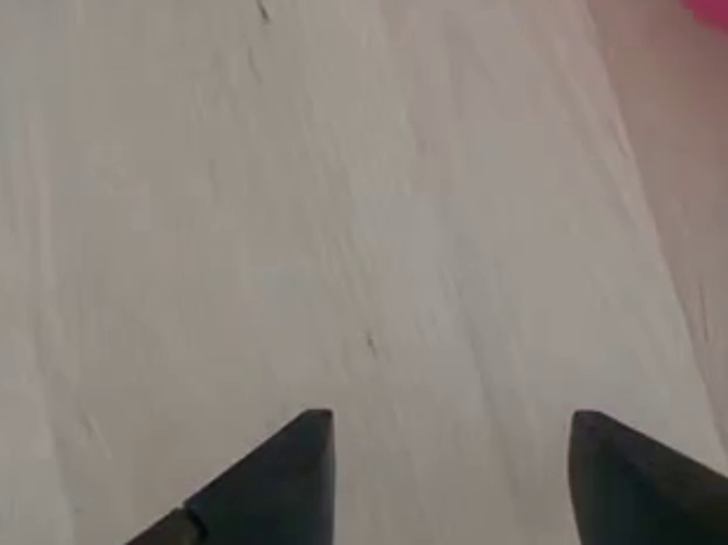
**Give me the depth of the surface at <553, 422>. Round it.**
16 centimeters

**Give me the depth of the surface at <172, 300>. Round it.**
17 centimeters

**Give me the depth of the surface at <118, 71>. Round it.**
18 centimeters

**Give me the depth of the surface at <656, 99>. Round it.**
17 centimeters

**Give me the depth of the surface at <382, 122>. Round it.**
17 centimeters

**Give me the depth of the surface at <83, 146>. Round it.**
17 centimeters

